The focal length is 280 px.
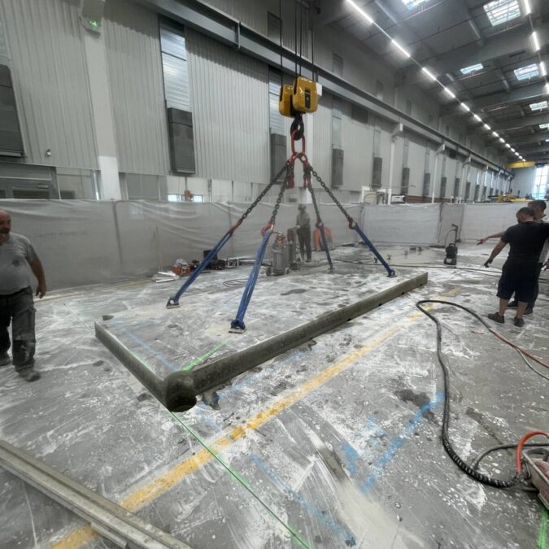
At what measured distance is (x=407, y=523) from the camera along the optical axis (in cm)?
136

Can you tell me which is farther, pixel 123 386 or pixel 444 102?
pixel 444 102

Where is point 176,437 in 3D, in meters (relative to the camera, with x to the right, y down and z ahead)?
(-0.68, 1.13, 1.91)

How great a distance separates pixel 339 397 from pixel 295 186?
11100 millimetres

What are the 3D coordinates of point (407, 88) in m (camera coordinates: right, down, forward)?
(8.05, -11.24, 16.62)

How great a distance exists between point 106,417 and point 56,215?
5.11 meters

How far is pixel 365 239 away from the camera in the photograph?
5.11 m

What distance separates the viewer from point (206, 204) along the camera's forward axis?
25.9 ft

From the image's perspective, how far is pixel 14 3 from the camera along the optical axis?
19.0 feet

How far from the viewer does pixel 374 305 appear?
171 inches

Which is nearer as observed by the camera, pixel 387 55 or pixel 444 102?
pixel 387 55

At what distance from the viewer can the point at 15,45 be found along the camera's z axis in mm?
5898

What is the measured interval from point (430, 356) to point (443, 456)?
53.8 inches

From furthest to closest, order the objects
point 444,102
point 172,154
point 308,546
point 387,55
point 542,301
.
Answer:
point 444,102, point 387,55, point 172,154, point 542,301, point 308,546

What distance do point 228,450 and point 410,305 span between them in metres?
3.81

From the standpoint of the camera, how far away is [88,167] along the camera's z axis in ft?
22.8

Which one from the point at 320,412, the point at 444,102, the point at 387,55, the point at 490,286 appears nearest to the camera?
the point at 320,412

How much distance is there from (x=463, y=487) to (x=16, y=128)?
29.3 feet

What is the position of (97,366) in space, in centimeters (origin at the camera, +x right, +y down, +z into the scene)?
(-181, 94, 281)

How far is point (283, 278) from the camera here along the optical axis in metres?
5.58

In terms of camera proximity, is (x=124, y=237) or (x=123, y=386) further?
(x=124, y=237)

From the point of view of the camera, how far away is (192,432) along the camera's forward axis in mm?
1946

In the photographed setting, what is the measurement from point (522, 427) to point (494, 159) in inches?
1656
